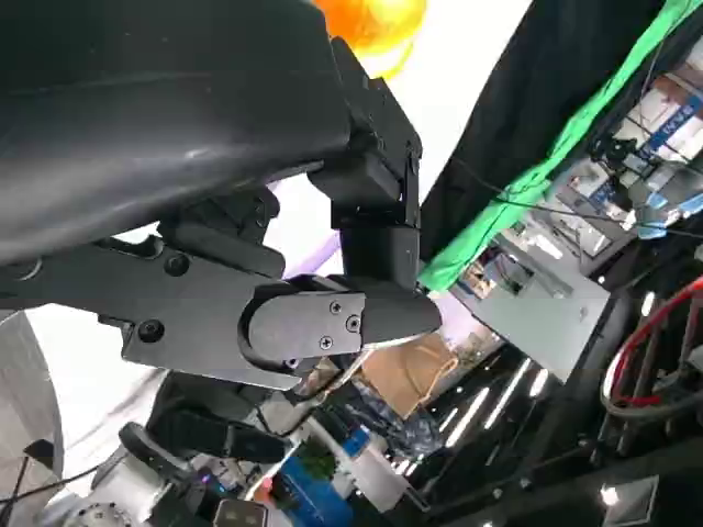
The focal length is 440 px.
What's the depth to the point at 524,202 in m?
It's about 1.09 m away.
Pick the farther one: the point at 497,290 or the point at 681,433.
The point at 681,433 is further.
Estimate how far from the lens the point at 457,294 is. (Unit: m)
I'd estimate 5.74 m.
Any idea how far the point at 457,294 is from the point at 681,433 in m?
Around 3.12 m.
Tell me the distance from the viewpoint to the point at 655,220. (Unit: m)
The camera is 1.17 m from the point at 655,220.
